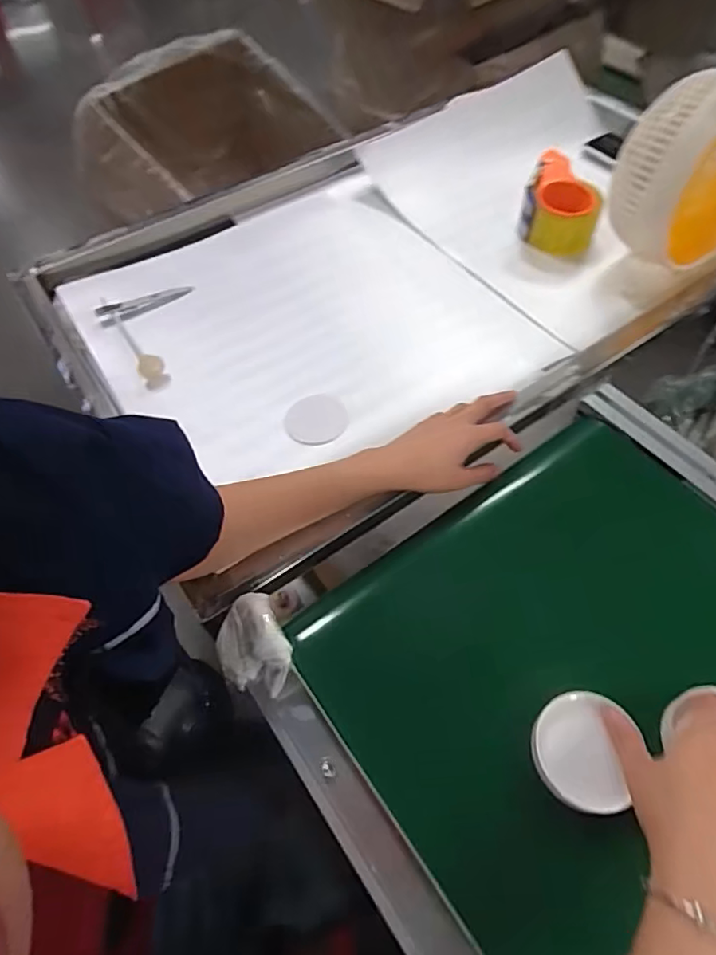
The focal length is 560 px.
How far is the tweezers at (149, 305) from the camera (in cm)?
75.1
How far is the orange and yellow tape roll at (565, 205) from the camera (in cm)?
79.9
